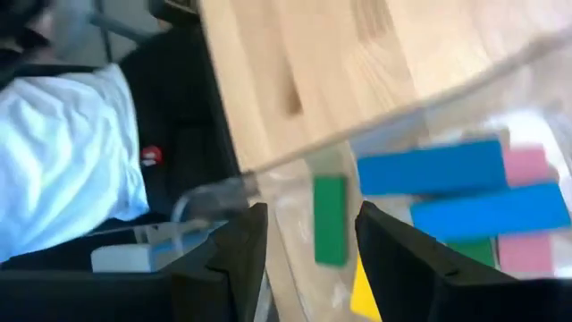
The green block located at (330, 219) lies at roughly 9.5 inches from the camera.
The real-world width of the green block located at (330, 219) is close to 1.1 inches.
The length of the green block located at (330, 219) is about 3.0 inches.
